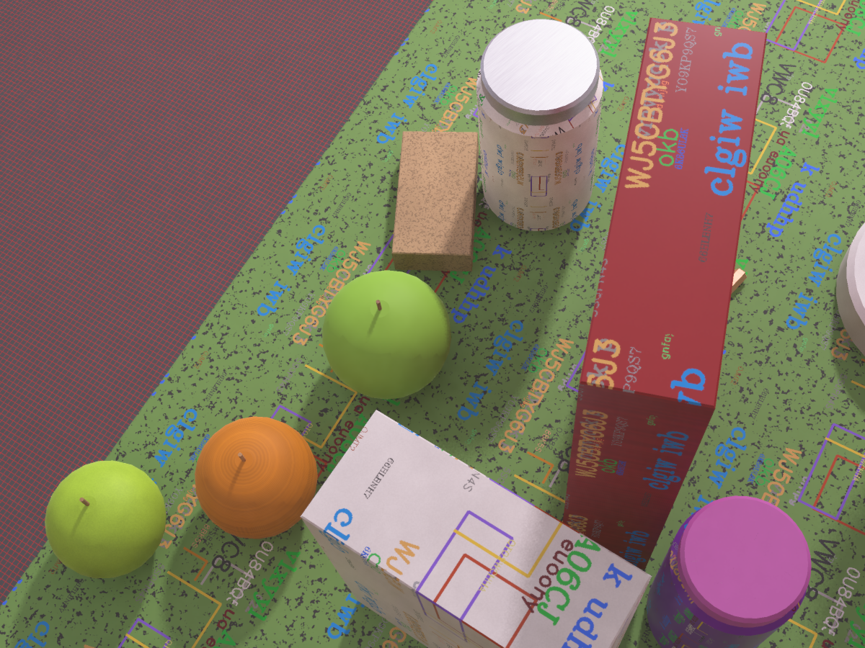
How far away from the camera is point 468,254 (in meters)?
0.764

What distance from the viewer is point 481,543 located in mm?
505

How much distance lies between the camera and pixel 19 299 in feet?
6.103

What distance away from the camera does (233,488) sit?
0.661m

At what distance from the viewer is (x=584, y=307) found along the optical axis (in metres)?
0.767

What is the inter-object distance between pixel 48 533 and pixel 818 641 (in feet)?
1.527

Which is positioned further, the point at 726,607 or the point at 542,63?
the point at 542,63

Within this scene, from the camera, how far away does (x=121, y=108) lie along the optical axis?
201.3 centimetres

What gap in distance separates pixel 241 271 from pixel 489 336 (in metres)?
0.186

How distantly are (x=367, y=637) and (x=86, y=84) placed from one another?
161.1 centimetres

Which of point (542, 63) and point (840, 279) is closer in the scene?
point (542, 63)

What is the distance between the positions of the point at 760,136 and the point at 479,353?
0.875 feet

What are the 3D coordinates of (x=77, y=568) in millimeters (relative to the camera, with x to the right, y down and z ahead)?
(-214, 147, 671)

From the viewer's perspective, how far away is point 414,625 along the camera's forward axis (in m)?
0.618

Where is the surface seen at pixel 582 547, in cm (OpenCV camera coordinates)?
(6.7, 10.0, 50.1)

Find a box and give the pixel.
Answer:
[436,201]

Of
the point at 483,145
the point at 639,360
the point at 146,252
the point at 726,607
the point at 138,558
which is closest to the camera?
the point at 639,360

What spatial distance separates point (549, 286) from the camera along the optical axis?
2.547 ft
